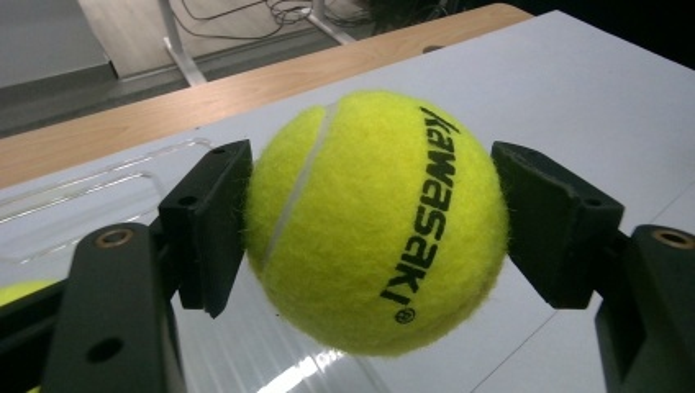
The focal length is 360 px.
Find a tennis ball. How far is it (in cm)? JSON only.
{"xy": [377, 208], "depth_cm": 7.5}
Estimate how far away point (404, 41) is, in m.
0.516
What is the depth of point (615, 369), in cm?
6.6
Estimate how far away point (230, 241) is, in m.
0.090
